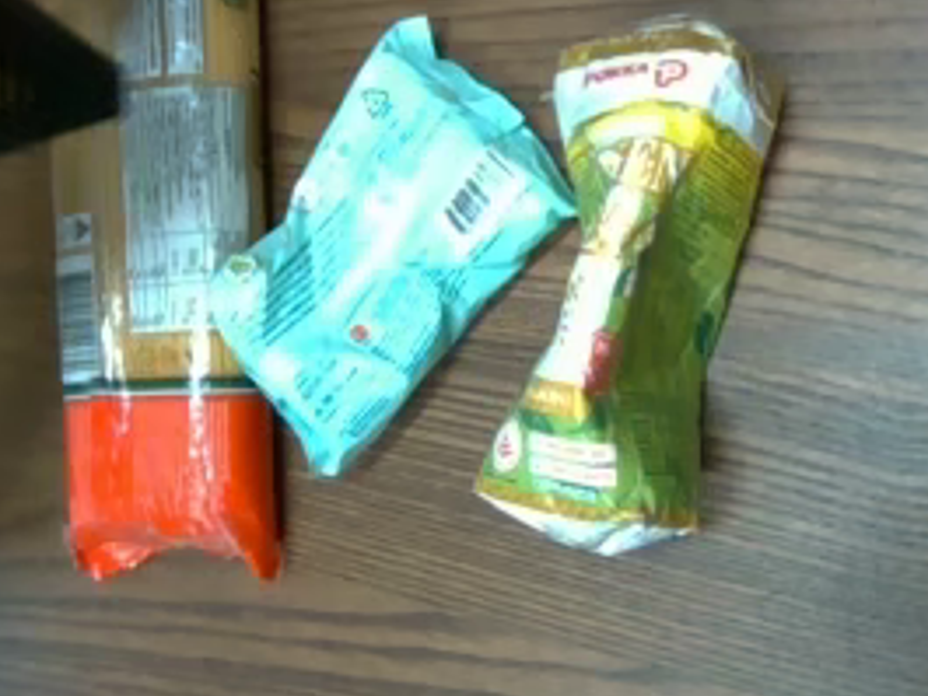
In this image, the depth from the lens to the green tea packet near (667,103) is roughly twenty-eight centimetres.
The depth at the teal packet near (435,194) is thirty-four centimetres.
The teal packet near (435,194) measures seven centimetres across.
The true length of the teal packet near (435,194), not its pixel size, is eleven centimetres.
